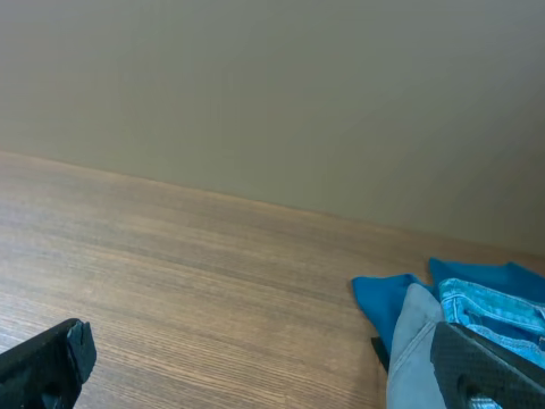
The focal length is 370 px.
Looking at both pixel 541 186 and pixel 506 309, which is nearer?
pixel 506 309

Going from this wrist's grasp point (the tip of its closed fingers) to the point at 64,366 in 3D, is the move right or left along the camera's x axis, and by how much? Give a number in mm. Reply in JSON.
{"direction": "left", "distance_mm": 45}

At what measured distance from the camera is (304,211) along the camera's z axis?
63.0 cm

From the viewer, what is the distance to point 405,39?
49.2cm

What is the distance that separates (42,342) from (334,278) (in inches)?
16.19

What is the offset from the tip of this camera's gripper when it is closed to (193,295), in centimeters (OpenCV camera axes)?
(-8.3, 6.4, 30.1)

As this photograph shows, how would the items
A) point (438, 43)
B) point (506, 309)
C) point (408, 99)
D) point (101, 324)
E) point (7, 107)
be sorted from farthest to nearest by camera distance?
point (7, 107)
point (408, 99)
point (438, 43)
point (506, 309)
point (101, 324)

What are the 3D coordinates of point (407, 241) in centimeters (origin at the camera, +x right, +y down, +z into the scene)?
(21.0, 5.8, 58.0)

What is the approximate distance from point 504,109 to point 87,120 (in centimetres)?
65.7

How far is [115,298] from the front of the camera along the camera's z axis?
14.77 inches

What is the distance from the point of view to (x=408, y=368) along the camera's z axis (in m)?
0.290

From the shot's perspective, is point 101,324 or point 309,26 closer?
point 101,324

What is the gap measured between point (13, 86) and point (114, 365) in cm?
58.0

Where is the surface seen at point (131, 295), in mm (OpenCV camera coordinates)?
(-148, 96, 382)

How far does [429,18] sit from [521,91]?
0.521 ft

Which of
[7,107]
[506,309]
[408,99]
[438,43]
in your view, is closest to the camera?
[506,309]

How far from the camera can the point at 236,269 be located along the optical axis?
0.451 m

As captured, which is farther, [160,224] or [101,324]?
[160,224]

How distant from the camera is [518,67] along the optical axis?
485mm

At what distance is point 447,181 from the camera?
568 millimetres

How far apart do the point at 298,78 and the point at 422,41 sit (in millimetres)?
173

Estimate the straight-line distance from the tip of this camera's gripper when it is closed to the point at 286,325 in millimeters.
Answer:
295

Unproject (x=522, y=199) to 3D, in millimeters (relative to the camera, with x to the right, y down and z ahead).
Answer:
(377, -8, 560)

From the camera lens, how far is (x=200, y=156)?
0.626 metres

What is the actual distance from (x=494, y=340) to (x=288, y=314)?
0.195 m

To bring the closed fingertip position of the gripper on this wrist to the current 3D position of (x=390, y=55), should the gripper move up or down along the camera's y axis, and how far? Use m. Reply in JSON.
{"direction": "up", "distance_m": 0.239}

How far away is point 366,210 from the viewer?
615mm
